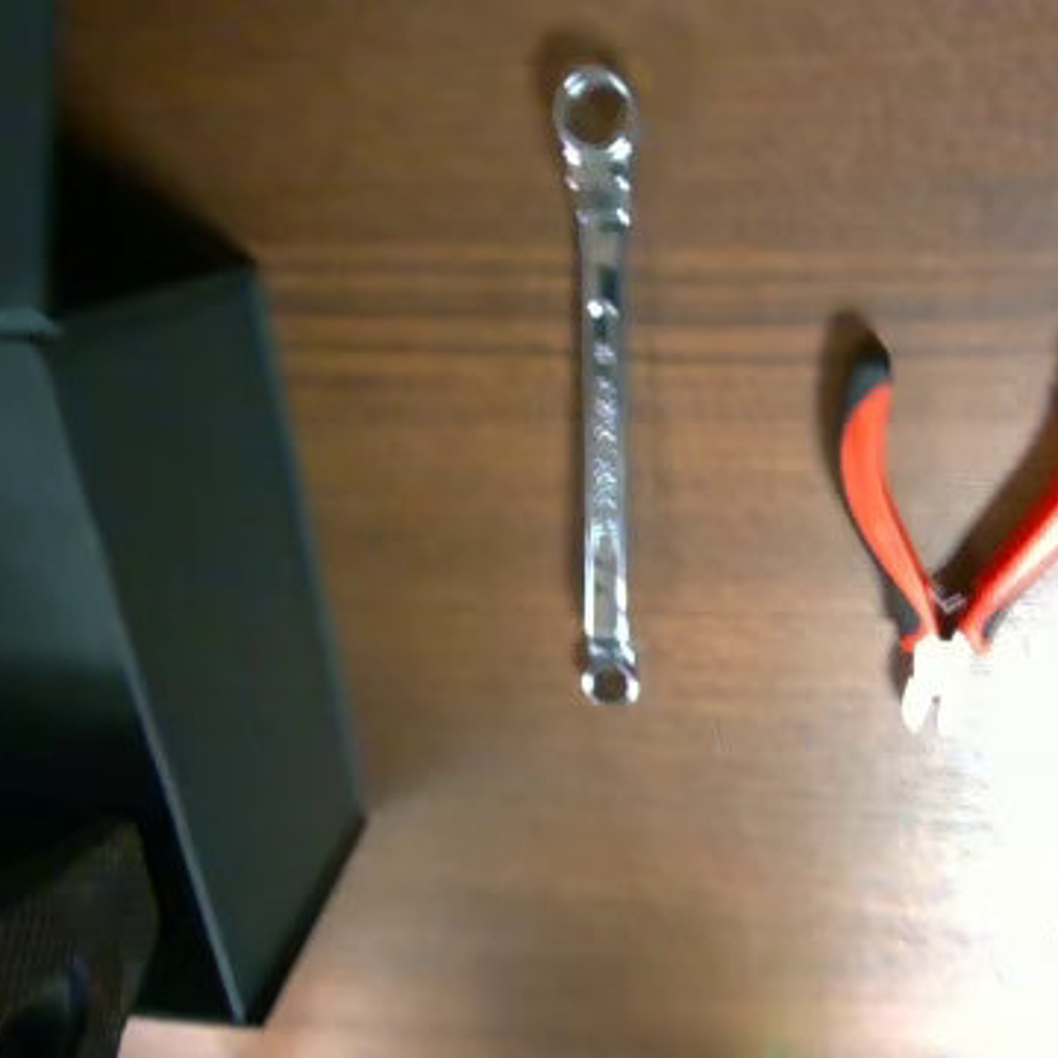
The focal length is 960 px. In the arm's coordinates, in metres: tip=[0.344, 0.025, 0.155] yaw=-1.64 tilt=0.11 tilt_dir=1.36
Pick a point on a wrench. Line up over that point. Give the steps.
Wrench: at (603, 383)
Going straight down, the gripper lands at: (682, 408)
Error right in the picture: about -0.020 m
Error up in the picture: about 0.007 m
Picture right, in the arm's axes = (cos(yaw), sin(yaw)) = (cos(-1.64), sin(-1.64)) = (-0.069, -0.998)
Picture up, in the arm's axes = (-sin(yaw), cos(yaw)) = (0.998, -0.069)
Move = error right * picture right + error up * picture up = -0.020 * (-0.069, -0.998) + 0.007 * (0.998, -0.069) = (0.008, 0.019) m
Goal = tip + move = (0.344, 0.025) + (0.008, 0.019) = (0.352, 0.044) m
Length of the move = sqrt(0.008^2 + 0.019^2) = 0.021 m
Lined up before moving (within 0.02 m)? 0.021 >= 0.02, so no
